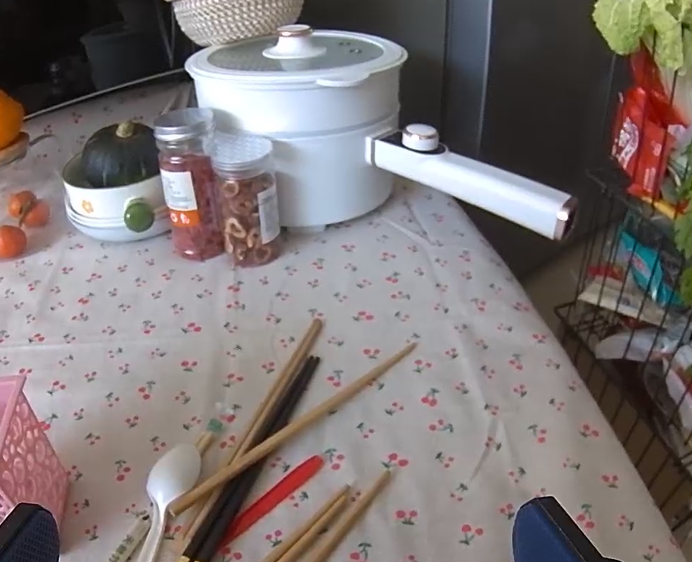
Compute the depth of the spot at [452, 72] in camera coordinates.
0.71 m
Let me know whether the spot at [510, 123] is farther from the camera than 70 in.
no
